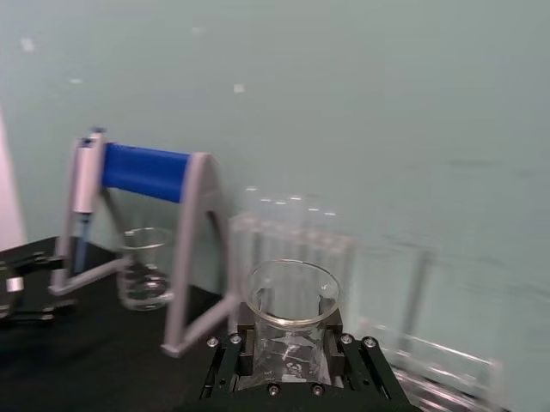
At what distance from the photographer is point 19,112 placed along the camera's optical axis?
85.0 cm

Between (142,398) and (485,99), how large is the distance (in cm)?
50.0

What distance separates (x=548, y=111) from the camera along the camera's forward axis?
1.028 feet

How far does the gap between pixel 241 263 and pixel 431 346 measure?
26.9cm

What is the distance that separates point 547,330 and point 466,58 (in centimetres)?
29.8

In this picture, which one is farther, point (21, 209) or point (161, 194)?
point (21, 209)

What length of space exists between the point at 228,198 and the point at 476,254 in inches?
13.97

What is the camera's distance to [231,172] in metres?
0.535

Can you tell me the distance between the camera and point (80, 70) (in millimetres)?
676

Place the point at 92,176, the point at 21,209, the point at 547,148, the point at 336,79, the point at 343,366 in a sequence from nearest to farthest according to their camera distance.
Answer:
1. the point at 343,366
2. the point at 547,148
3. the point at 336,79
4. the point at 92,176
5. the point at 21,209

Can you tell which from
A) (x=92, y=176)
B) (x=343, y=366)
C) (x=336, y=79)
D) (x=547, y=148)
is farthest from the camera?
(x=92, y=176)

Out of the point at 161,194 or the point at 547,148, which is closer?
the point at 547,148

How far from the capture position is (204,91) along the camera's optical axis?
52.3cm

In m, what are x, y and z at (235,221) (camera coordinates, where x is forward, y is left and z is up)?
(0.462, 0.050, -0.021)

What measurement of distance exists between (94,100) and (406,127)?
60.1 centimetres

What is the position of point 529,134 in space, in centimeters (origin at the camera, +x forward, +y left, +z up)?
(32.5, -24.9, 7.0)

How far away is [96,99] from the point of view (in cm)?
67.2

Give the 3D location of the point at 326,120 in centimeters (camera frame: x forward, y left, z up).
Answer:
(42.9, -6.9, 10.9)

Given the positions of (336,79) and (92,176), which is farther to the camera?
(92,176)

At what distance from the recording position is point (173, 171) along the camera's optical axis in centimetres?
46.7

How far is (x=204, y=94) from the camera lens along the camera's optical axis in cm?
52.5

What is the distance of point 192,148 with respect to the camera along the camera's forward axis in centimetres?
56.8

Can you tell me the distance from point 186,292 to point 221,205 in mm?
129
